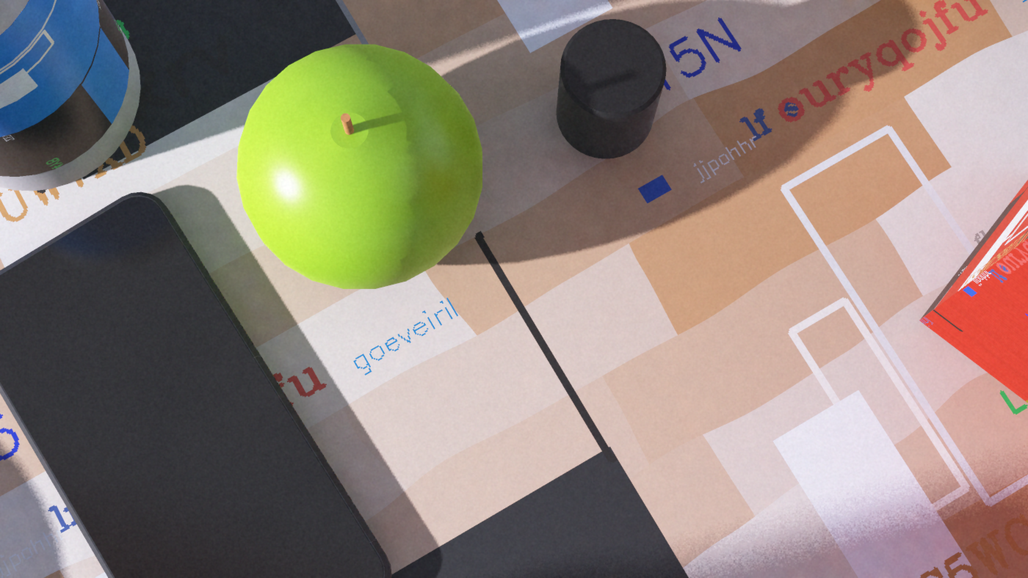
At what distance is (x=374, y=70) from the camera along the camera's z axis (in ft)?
1.336

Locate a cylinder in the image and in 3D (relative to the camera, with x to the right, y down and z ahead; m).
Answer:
(609, 88), at (0.028, -0.058, 0.429)

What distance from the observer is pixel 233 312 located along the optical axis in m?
0.447

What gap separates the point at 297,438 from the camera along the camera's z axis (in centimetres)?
43.7

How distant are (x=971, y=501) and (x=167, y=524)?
239mm

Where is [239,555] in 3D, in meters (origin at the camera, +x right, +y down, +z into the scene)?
(-0.080, 0.078, 0.429)

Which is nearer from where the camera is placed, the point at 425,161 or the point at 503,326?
the point at 425,161

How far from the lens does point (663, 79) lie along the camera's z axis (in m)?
0.430

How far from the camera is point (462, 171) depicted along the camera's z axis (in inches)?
16.22

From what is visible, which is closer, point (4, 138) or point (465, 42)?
point (4, 138)

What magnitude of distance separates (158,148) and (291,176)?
85 millimetres

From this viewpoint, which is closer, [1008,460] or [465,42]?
[1008,460]

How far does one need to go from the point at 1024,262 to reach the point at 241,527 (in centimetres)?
22.9

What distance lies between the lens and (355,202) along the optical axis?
0.398 metres

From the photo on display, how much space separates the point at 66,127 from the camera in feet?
1.407

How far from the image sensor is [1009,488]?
1.452 ft

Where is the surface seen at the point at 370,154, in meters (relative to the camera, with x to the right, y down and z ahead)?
(-0.039, -0.036, 0.397)

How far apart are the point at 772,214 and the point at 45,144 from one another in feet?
0.723
